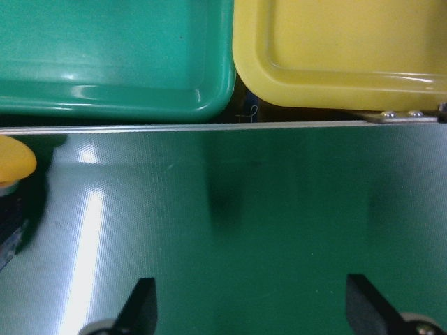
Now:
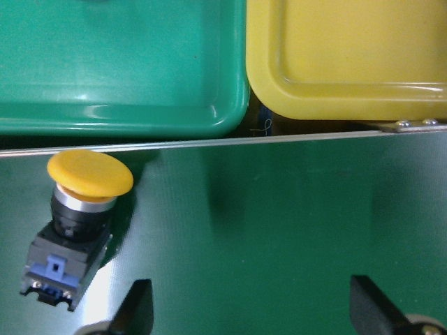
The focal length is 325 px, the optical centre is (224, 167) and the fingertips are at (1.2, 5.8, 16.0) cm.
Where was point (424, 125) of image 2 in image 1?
[409, 117]
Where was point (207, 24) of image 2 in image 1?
[195, 3]
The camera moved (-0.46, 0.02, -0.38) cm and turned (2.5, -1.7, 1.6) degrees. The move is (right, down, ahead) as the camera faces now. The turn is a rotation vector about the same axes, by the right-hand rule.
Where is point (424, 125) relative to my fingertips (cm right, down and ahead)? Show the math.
Same point in image 1: (409, 117)
Lens distortion: small
With the camera's turn undone = (409, 117) rotated by (-2.5, 1.7, -1.6) degrees = (419, 125)
Disparity in x = 419 − 424 = -5 px, too small to triangulate
Depth ≈ 17.6 cm
Right of the camera = (x − centre x) × depth / focal length = (424 − 224) × 17.6 / 325 = 10.8 cm
Down from the camera = (y − centre y) × depth / focal length = (125 − 167) × 17.6 / 325 = -2.3 cm
Offset = (right, down, depth) − fingertips = (10.8, -2.3, 17.6) − (1.2, 5.8, 16.0) = (9.6, -8.1, 1.6) cm
Between the fingers? no
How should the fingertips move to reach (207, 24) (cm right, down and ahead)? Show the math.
Same point in image 1: (195, 3)
Lens distortion: small
With the camera's turn undone = (195, 3) rotated by (-2.5, 1.7, -1.6) degrees = (201, 21)
Disparity in x = 201 − 207 = -6 px, too small to triangulate
Depth ≈ 22.7 cm
Right of the camera = (x − centre x) × depth / focal length = (207 − 224) × 22.7 / 325 = -1.2 cm
Down from the camera = (y − centre y) × depth / focal length = (24 − 167) × 22.7 / 325 = -10.0 cm
Offset = (right, down, depth) − fingertips = (-1.2, -10.0, 22.7) − (1.2, 5.8, 16.0) = (-2.4, -15.8, 6.7) cm
Between the fingers? no
